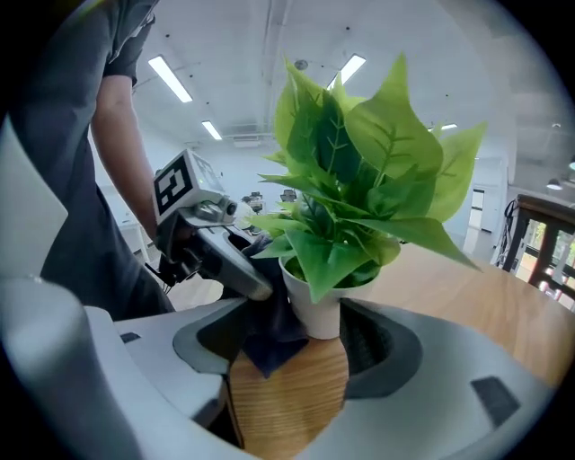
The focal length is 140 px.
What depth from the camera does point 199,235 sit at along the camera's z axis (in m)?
0.121

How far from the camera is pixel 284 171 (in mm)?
5216

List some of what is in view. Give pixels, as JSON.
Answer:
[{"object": "pot", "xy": [317, 309]}, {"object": "cloth", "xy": [269, 338]}]
